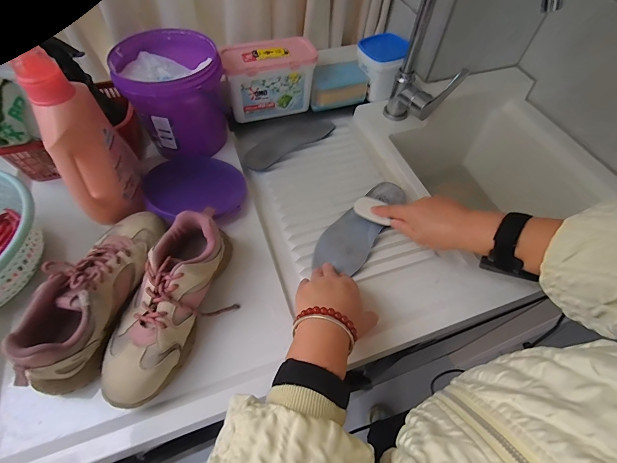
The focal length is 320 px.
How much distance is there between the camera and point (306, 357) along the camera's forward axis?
0.290 metres

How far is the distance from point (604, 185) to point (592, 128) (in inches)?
4.88

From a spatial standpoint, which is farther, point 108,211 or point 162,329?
point 108,211

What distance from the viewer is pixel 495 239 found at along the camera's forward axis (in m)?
0.364

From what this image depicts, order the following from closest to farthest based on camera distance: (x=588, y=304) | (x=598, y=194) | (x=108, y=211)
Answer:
(x=588, y=304) → (x=108, y=211) → (x=598, y=194)

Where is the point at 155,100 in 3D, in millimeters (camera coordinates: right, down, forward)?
(-226, -194, 469)

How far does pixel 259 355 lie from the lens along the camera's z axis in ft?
1.351

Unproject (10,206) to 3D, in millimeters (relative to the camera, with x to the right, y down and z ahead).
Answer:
(-441, -38, 469)

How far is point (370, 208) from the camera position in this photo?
51.3cm

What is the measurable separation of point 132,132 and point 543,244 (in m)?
0.650

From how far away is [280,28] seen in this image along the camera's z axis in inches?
25.89

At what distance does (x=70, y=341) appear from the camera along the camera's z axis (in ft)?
1.118

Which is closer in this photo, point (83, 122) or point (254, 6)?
point (83, 122)

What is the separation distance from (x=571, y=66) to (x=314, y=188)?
568mm

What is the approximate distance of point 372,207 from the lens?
0.515 metres

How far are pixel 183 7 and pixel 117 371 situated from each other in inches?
23.82

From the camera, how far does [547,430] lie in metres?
0.193

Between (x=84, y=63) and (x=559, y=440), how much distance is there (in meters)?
0.818

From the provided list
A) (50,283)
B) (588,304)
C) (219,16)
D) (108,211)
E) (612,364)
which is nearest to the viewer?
(612,364)

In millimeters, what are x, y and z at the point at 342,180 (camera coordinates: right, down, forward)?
(65, -98, 606)

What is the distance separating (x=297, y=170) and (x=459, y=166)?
47.5 cm

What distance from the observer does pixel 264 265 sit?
0.472 meters

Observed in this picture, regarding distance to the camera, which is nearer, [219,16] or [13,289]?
[13,289]
